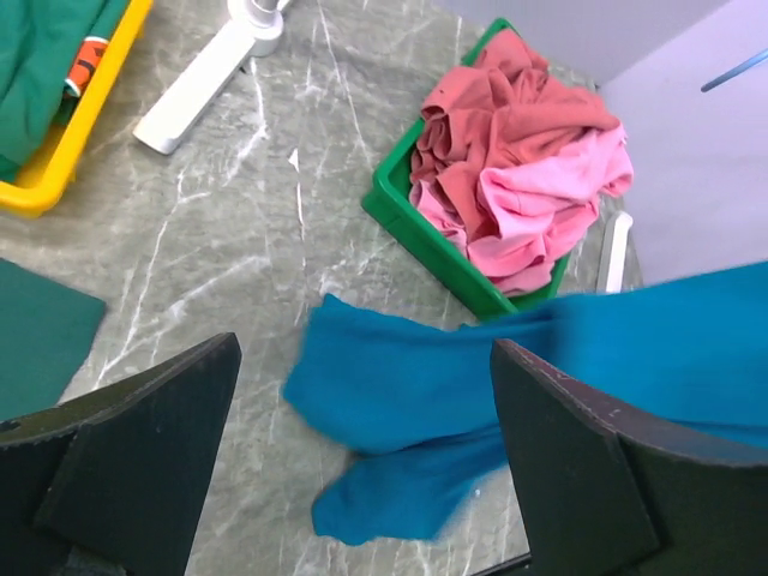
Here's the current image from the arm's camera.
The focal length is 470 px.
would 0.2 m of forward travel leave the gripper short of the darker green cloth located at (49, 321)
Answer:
no
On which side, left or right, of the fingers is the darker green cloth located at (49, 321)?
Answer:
Compared with the jaws, the darker green cloth located at (49, 321) is off to the left.
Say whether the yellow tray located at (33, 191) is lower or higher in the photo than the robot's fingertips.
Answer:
The yellow tray located at (33, 191) is higher in the photo.
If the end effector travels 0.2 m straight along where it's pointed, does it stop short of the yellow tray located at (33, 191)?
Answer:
no
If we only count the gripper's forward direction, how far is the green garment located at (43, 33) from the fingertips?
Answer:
The green garment located at (43, 33) lies ahead of the gripper tips, along the gripper axis, by 0.248 m.
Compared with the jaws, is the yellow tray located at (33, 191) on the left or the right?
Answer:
From the hand's current position, the yellow tray located at (33, 191) is to the left.
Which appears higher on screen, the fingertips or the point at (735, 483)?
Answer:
The fingertips are higher in the picture.
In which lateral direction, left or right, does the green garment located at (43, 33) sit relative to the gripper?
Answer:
Relative to the end effector, the green garment located at (43, 33) falls on the left.
